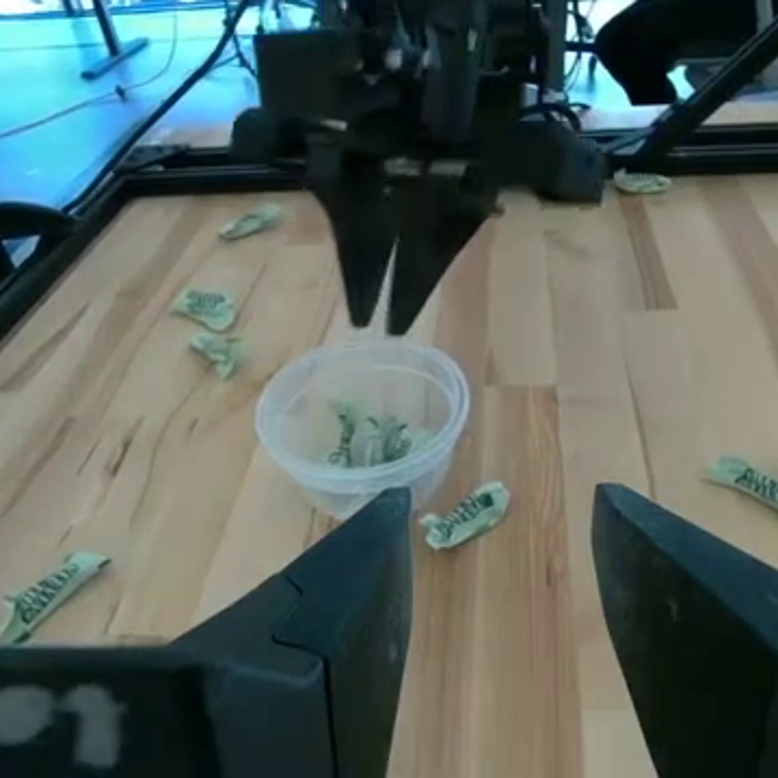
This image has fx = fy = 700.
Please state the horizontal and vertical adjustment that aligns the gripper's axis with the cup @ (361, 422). 5.9 centimeters to the left, 9.2 centimeters down
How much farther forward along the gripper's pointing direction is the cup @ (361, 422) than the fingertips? approximately 26.9 centimeters
